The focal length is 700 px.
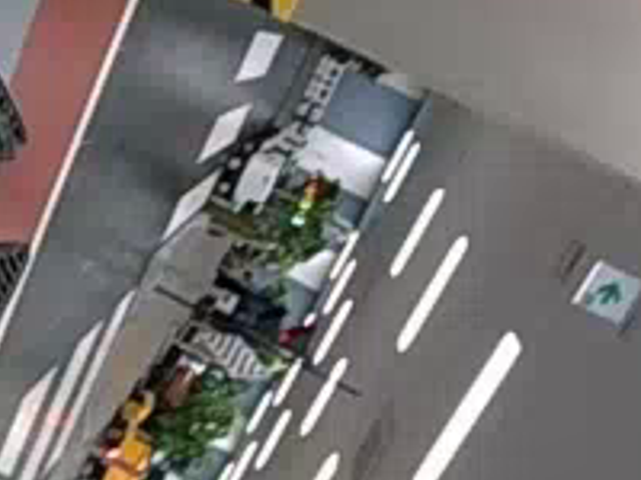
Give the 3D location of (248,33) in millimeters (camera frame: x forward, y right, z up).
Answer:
(4896, -526, 1491)

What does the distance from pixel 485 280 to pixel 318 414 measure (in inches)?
117.38

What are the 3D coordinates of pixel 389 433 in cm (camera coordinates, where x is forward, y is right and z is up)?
(520.3, 47.7, -140.0)

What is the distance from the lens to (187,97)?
4.264m

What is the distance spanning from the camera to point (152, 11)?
3142 mm

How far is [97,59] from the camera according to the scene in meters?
2.853

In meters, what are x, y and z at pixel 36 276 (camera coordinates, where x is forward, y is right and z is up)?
(3.374, -1.431, -0.189)

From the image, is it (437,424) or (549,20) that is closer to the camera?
(549,20)

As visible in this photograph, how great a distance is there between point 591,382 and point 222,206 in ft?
15.504

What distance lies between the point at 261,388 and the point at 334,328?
125.2 centimetres

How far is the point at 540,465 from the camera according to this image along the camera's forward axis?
3.334 metres

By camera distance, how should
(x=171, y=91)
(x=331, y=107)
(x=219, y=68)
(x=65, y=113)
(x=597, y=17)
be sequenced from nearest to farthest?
(x=597, y=17) → (x=65, y=113) → (x=171, y=91) → (x=219, y=68) → (x=331, y=107)

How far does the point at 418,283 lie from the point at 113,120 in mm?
3518

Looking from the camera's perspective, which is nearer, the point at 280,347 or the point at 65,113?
the point at 65,113

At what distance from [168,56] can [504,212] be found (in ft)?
8.880

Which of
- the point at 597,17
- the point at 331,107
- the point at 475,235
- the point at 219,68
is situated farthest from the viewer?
the point at 331,107

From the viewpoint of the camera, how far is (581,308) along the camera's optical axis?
3620 mm

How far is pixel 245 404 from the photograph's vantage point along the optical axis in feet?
24.856

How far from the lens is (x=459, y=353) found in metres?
4.726

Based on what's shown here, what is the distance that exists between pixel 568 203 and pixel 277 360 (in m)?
4.225

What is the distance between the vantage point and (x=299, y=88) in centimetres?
719.1

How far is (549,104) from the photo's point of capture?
7.036ft

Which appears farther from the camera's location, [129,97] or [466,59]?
[129,97]
